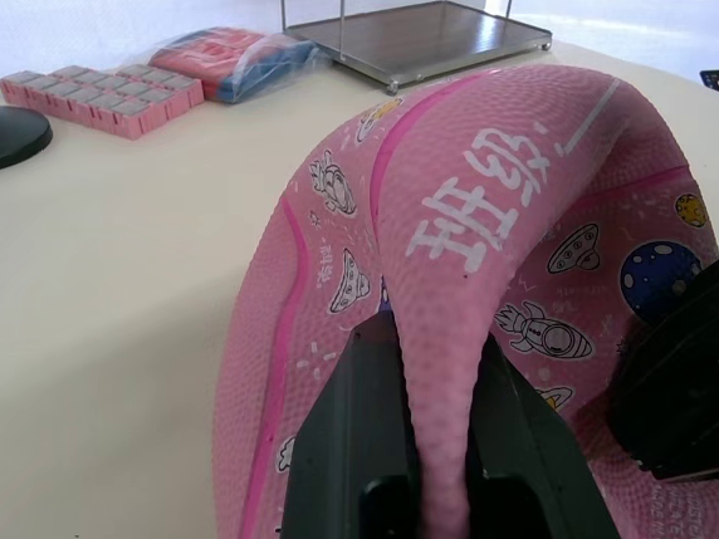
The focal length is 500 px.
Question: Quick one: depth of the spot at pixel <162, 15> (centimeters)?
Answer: 54.6 centimeters

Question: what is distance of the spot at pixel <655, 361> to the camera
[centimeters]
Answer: 11.7 centimeters

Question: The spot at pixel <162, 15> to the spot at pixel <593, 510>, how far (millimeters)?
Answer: 627 millimeters

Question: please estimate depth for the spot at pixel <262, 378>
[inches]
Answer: 4.8 inches

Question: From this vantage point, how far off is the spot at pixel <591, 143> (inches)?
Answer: 3.5 inches

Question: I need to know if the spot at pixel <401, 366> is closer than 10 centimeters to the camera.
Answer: yes

